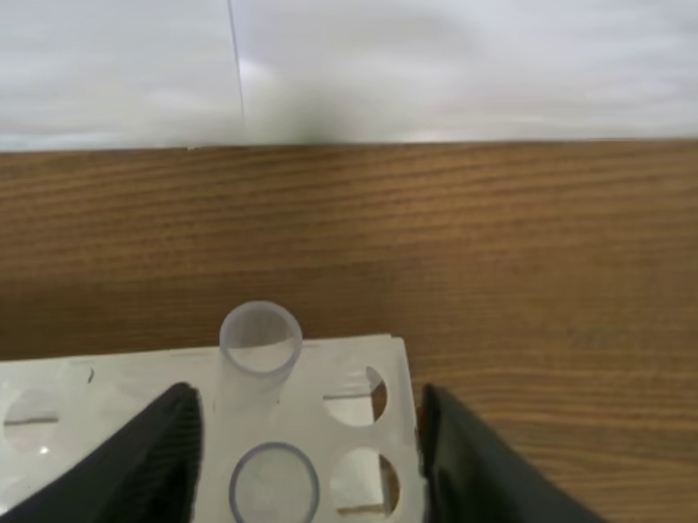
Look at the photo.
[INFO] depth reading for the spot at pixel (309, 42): 8.8 in
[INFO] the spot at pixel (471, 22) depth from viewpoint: 8.7 in
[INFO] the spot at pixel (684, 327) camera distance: 10.0 in
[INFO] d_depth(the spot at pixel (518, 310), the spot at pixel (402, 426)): 4.6 in
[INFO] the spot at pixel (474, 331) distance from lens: 9.5 in
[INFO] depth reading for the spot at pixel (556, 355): 9.5 in
